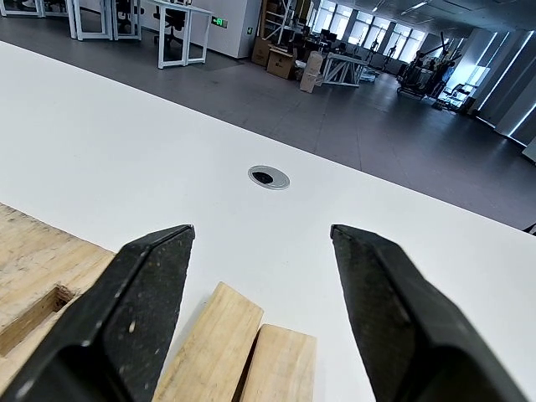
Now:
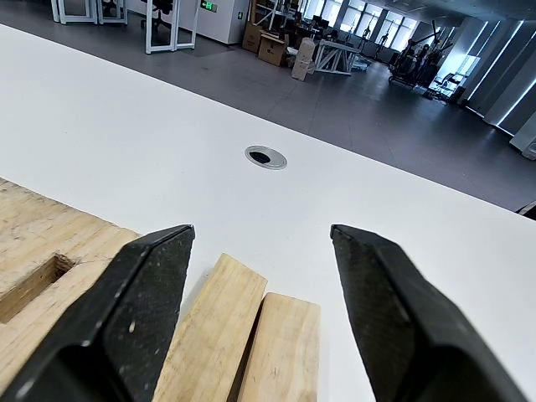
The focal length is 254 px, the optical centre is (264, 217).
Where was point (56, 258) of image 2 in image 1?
[57, 289]
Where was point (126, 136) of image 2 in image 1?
[133, 158]
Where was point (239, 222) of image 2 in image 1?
[240, 246]
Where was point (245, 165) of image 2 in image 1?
[248, 186]
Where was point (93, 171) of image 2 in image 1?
[99, 195]
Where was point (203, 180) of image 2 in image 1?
[205, 202]
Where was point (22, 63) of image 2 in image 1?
[36, 85]
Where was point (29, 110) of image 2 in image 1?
[41, 133]
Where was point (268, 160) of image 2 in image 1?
[271, 180]
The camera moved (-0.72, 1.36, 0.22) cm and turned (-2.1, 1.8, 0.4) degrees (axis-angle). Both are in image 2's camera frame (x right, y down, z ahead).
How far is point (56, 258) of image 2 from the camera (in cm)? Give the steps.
Match in image 1: (57, 289)
Lens distortion: small
Corrected for the turn = (57, 289) rotated by (2.1, -1.8, -0.4) degrees = (46, 282)
Shift in y = 282 - 258 = 24 px
Pixels from centre = 282 - 217 = 65 px
Depth = (focal length * move down - pixels from centre * move ahead) / shift = (254 * 1.36 - 65 * 0.22) / 24 = (345.44 - 14.3) / 24 = 331.14 / 24 = 13.8 cm
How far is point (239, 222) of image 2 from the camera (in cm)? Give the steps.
Match in image 1: (240, 246)
Lens distortion: small
Corrected for the turn = (240, 246) rotated by (2.1, -1.8, -0.4) degrees = (232, 237)
Shift in y = 237 - 222 = 15 px
Pixels from centre = 237 - 217 = 20 px
Depth = (focal length * move down - pixels from centre * move ahead) / shift = (254 * 1.36 - 20 * 0.22) / 15 = (345.44 - 4.4) / 15 = 341.04 / 15 = 22.7 cm
